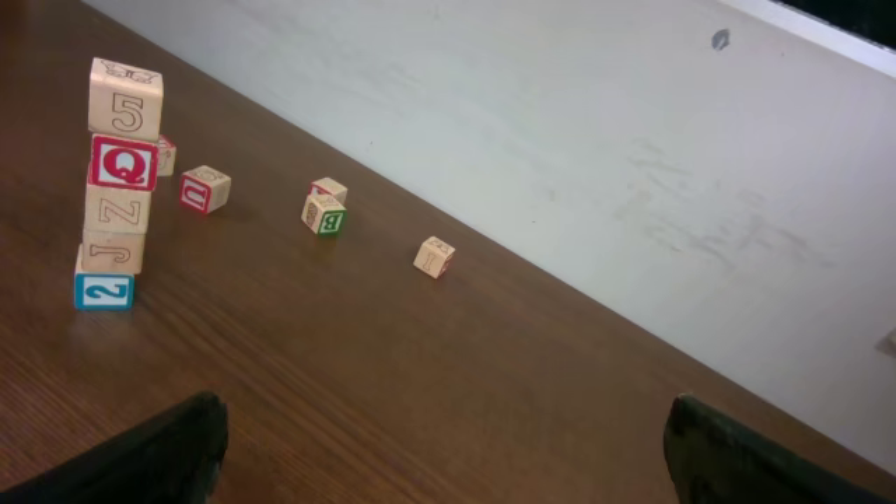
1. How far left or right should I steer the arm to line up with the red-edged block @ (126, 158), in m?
left: 0.174 m
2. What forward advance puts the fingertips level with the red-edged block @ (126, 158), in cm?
about 17.0 cm
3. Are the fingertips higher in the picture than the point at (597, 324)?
no
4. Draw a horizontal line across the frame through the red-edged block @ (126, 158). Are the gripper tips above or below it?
below
